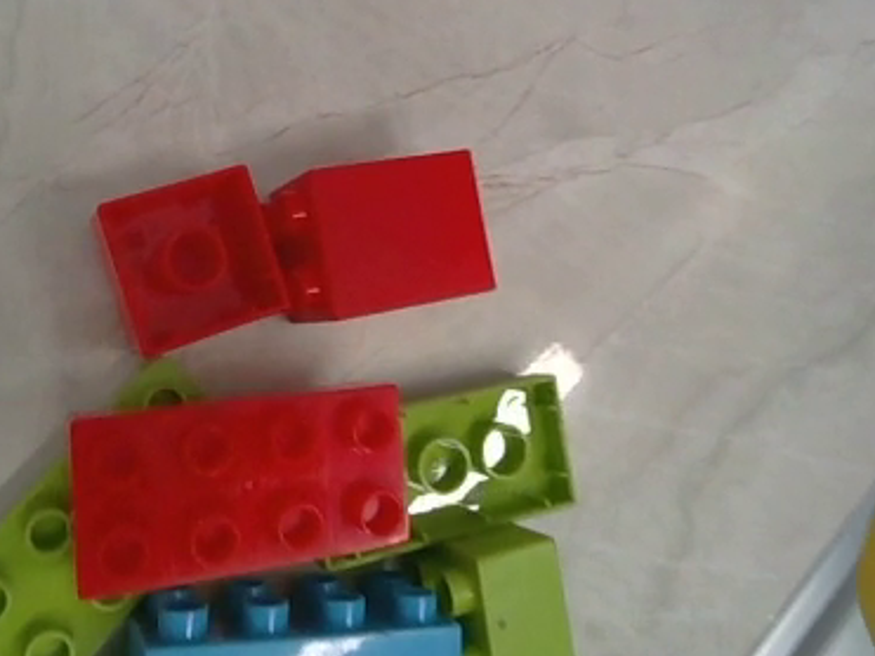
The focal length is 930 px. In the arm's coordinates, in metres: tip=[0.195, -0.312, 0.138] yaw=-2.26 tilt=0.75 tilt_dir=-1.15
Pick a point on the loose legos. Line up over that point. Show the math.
Loose legos: at (239, 494)
Spot straight below the gripper: (219, 474)
Offset right in the picture: about 0.005 m
Offset up in the picture: about -0.004 m
Picture right, in the arm's axes = (cos(yaw), sin(yaw)) = (cos(-2.26), sin(-2.26)) = (-0.636, -0.772)
Picture up, in the arm's axes = (-sin(yaw), cos(yaw)) = (0.772, -0.636)
Move = offset right * picture right + offset up * picture up = 0.005 * (-0.636, -0.772) + (-0.004) * (0.772, -0.636) = (-0.006, -0.001) m
New position = tip + move = (0.195, -0.312) + (-0.006, -0.001) = (0.189, -0.313) m
Distance to move = sqrt((-0.006)^2 + (-0.001)^2) = 0.006 m
Lined up already (within 0.02 m)? 0.006 < 0.02, so yes
